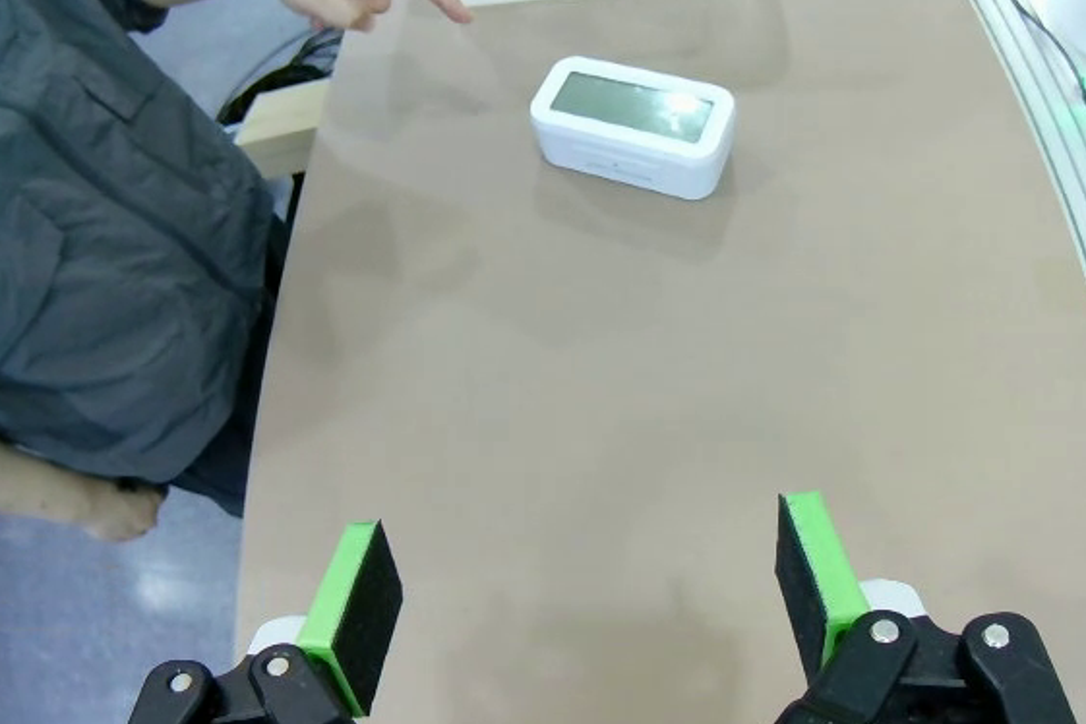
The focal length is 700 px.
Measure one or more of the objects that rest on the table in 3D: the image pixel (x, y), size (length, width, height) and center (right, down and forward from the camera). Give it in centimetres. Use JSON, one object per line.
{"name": "white digital clock", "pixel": [653, 130], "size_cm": [13.9, 7.7, 4.7], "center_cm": [6.5, -16.2, 47.5]}

